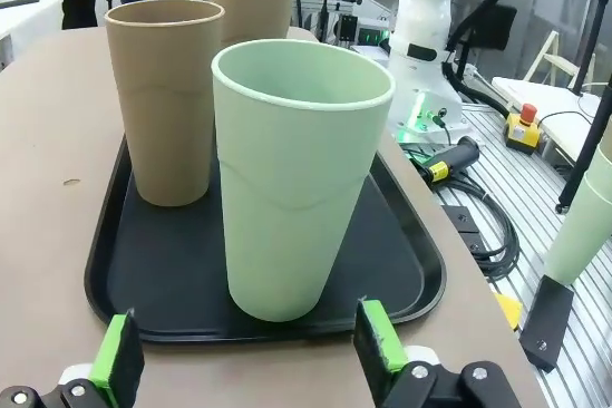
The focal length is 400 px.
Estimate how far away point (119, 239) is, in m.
0.303
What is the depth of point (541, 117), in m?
0.775
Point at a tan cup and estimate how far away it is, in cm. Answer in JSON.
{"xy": [163, 41], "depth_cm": 24.0}
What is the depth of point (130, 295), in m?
0.260
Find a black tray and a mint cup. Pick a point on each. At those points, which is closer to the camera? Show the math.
Black tray: at (171, 279), depth: about 27.5 cm
Mint cup: at (302, 106), depth: about 14.8 cm
Compare the depths: 14.8 < 27.5
Closer: mint cup
